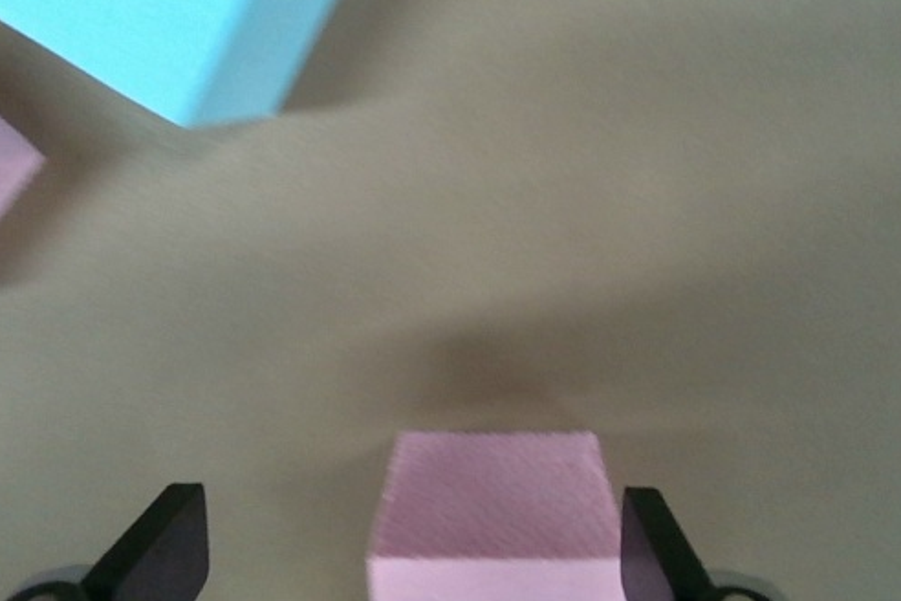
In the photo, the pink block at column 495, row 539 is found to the right of the gripper.
